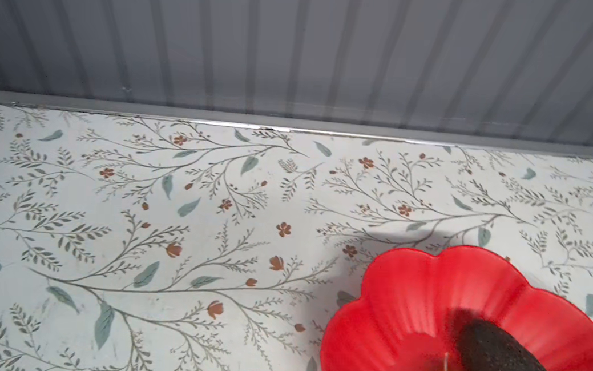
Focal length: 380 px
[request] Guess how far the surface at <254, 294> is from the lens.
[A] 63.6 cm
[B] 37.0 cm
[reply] B
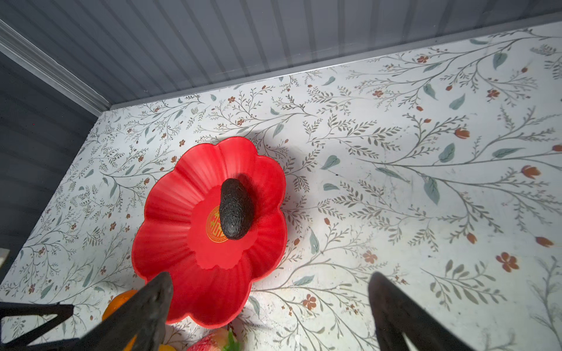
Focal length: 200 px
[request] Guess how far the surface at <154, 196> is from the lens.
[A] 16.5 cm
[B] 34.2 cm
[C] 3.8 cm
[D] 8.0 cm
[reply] B
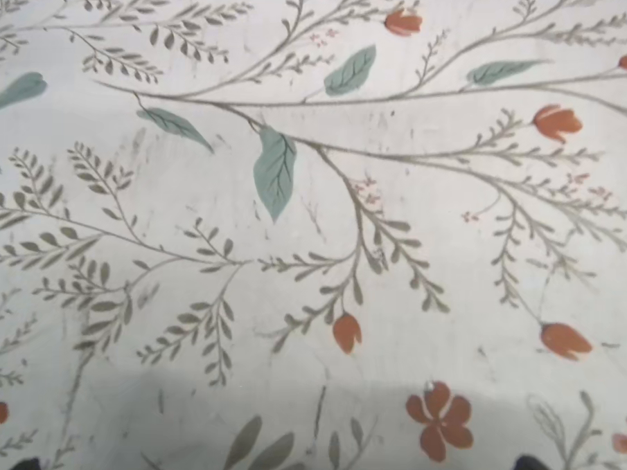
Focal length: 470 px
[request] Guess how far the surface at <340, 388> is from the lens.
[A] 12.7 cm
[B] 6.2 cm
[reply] A
